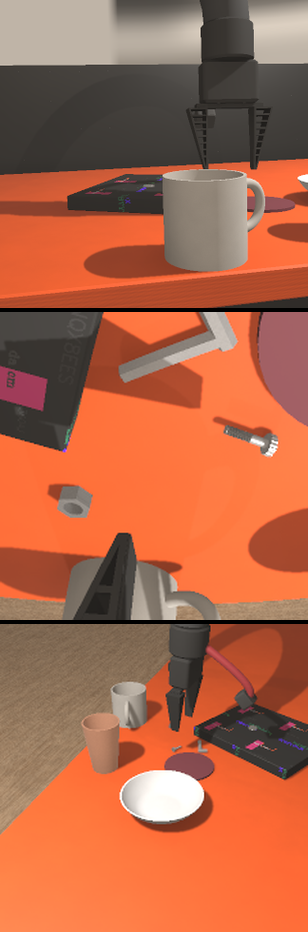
Could you tell me how far apart the bolt at (263, 442) and the hex key at (188, 346) really are?
1. 3.1 centimeters
2. 9.1 centimeters
3. 15.5 centimeters
4. 5.3 centimeters
Answer: 4.
Which of the bolt at (263, 442) or the nut at (78, 497) is the shorter distance from the camera?
1. the bolt
2. the nut
Answer: 1.
For this image, determine the depth of the hex key at (188, 346).
1. 13.1 centimeters
2. 6.3 centimeters
Answer: 1.
Taking point (74, 334) as the reference, how far behind it is point (67, 617) in depth?
1. 7.3 centimeters
2. 4.0 centimeters
3. 13.2 centimeters
4. 2.2 centimeters
Answer: 3.
Can you measure point (292, 413) to the nut at (78, 497)?
1. 52.2 centimeters
2. 23.9 centimeters
3. 10.9 centimeters
Answer: 3.
How far does point (255, 367) lie from the point of view of this shot?
1. 14.0 centimeters
2. 7.6 centimeters
Answer: 1.
So how far away from us is point (292, 464) in this picture?
1. 6.5 centimeters
2. 17.7 centimeters
3. 10.7 centimeters
Answer: 2.
